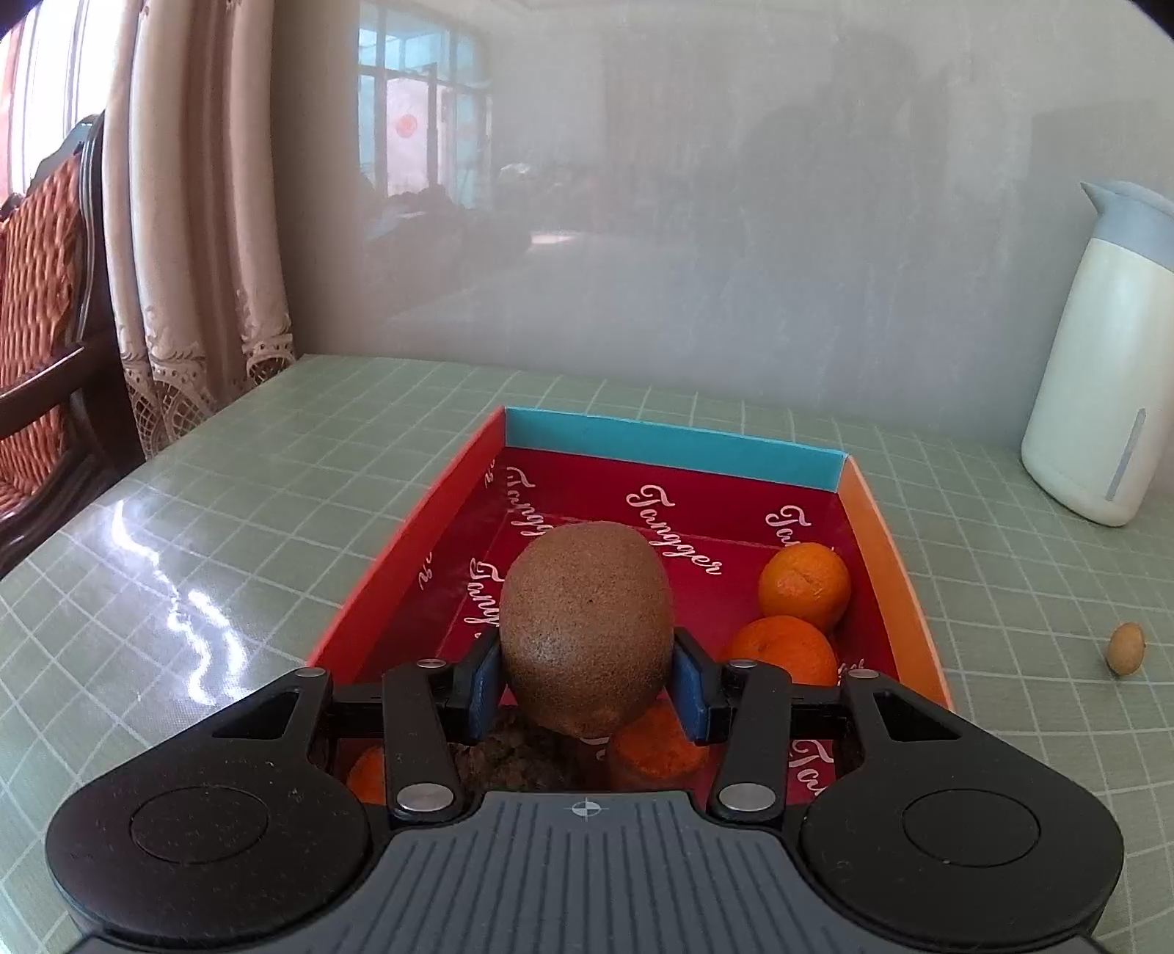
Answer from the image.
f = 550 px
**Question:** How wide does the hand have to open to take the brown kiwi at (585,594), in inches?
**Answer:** About 1.6 inches, judging by the image.

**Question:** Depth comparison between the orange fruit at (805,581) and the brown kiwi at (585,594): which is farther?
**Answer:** It's the orange fruit.

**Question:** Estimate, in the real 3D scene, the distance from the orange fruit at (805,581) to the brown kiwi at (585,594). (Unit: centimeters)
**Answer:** I get 10.7 centimeters.

